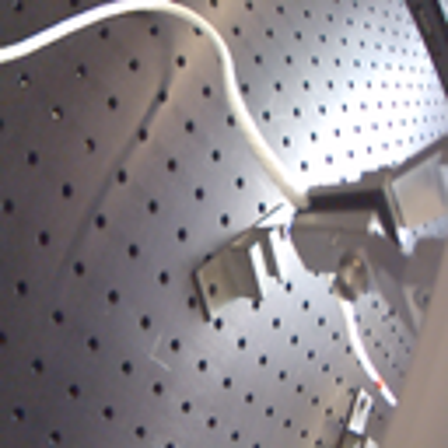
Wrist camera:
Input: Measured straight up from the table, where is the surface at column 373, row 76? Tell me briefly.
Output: It's 0 millimetres up.
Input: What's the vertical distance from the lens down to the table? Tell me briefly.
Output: It's 216 millimetres up.
